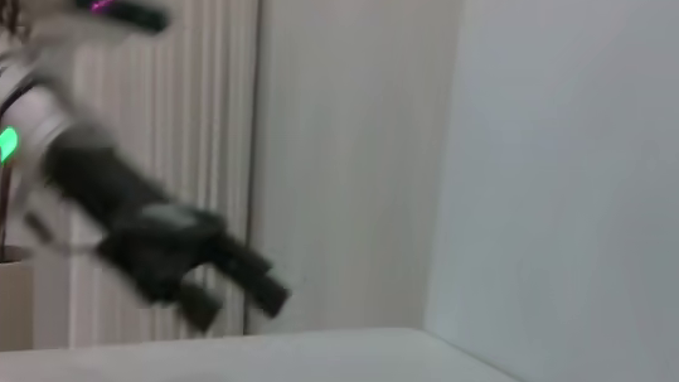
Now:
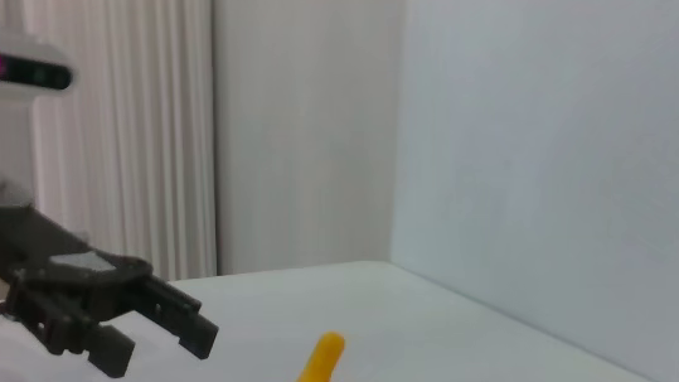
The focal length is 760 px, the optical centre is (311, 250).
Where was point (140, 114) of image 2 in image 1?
[181, 166]
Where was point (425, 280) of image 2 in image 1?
[462, 352]
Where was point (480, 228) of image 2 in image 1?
[523, 303]
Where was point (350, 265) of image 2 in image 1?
[384, 331]
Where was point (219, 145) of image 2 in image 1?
[257, 200]
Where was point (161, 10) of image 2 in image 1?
[209, 67]
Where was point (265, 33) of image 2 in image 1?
[309, 93]
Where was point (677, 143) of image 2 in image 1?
out of view
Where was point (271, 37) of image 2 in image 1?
[315, 97]
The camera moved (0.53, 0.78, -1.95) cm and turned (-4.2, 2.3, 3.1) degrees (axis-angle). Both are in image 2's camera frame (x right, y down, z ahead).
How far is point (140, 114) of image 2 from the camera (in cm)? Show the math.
Same point in image 1: (181, 166)
Lens distortion: small
Corrected for the turn = (181, 166) rotated by (4.2, -2.3, -3.1) degrees = (142, 116)
Shift in x = 142 − 140 = 2 px, too small to triangulate
Depth by eye ≈ 162.8 cm
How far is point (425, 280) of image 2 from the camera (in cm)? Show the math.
Same point in image 1: (462, 352)
Lens distortion: small
Corrected for the turn = (462, 352) rotated by (4.2, -2.3, -3.1) degrees = (433, 288)
Shift in x = 433 − 425 = 8 px, too small to triangulate
Depth by eye ≈ 85.4 cm
